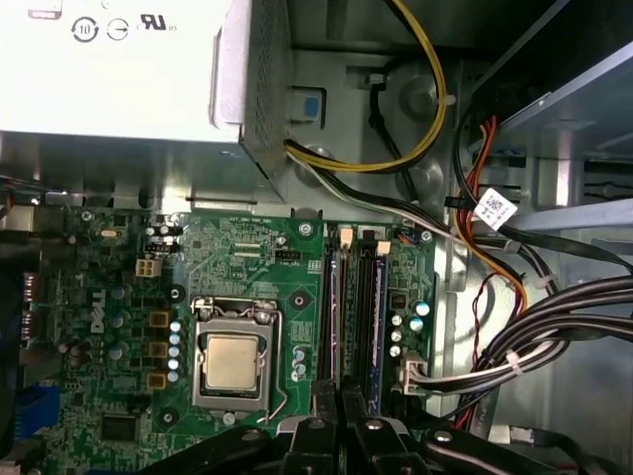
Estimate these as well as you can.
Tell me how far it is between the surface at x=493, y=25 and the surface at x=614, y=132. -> 0.078m
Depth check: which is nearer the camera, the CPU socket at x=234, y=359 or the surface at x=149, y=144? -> The surface at x=149, y=144
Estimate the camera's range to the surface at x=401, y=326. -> 0.230m
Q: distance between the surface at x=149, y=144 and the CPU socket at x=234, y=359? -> 0.159m
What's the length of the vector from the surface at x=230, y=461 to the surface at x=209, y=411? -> 0.158m
